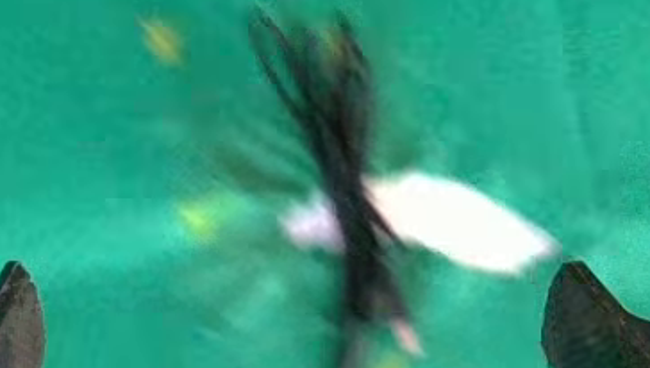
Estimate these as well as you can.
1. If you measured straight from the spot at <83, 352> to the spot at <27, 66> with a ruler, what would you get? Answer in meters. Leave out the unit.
0.106
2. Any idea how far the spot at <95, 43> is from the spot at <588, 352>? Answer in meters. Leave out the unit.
0.215
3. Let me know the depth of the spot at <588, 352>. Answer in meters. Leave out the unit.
0.134
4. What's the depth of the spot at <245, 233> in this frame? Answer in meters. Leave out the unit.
0.288
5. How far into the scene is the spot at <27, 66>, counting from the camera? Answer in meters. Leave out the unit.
0.278
